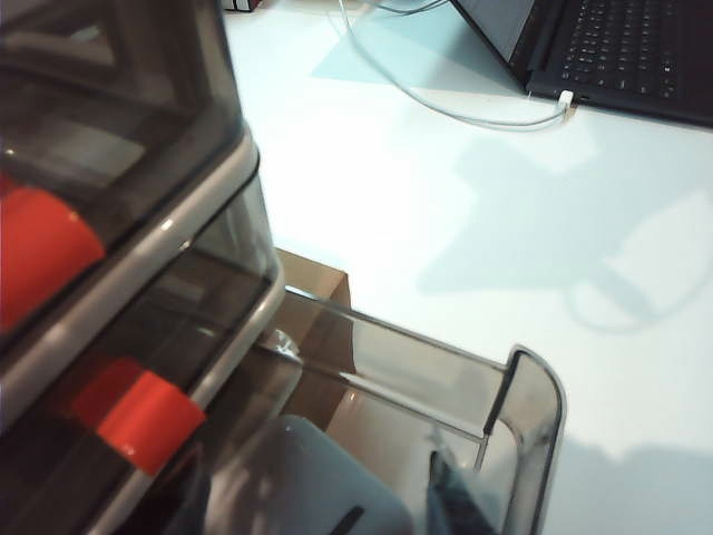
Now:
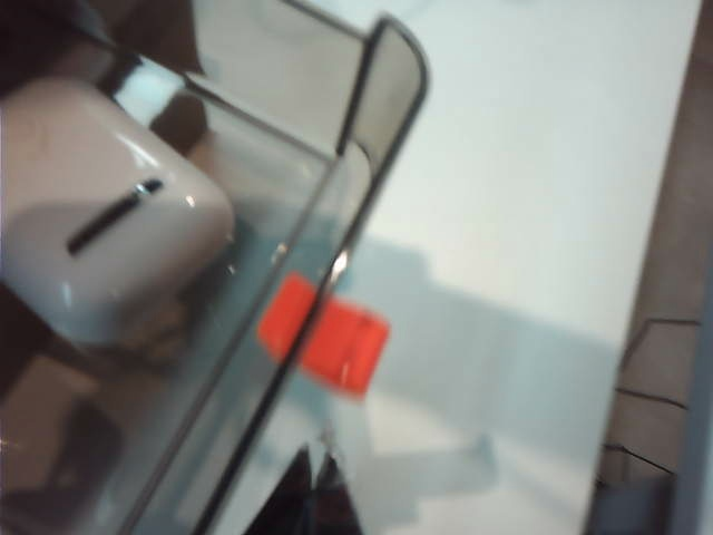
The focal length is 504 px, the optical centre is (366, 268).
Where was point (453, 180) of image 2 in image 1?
[585, 394]
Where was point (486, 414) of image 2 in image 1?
out of view
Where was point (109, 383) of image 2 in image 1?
out of view
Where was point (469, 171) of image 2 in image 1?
[599, 382]
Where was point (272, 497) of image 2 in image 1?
on the gripper
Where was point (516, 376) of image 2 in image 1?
out of view
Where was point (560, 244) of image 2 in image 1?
out of view
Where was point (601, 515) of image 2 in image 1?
out of view
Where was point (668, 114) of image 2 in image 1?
out of view
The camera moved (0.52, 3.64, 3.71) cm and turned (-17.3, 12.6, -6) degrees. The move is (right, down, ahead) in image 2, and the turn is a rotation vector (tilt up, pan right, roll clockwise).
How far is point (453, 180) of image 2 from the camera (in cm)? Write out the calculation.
Same point in image 1: (585, 394)
Lens distortion: small
With the camera's turn undone = (585, 394) rotated by (17.3, -12.6, 6) degrees = (453, 250)
Shift in y = 250 - 180 = 70 px
Pixels from centre = 250 - 268 = -18 px
Depth = (focal length * move down - pixels from centre * move ahead) / shift = (504 * 3.64 - (-18) * 3.71) / 70 = (1834.56 - (-66.78)) / 70 = 1901.34 / 70 = 27.2 cm
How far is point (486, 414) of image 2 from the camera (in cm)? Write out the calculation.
Same point in image 1: out of view, so can't triangulate
Estimated depth ≈ 22.6 cm
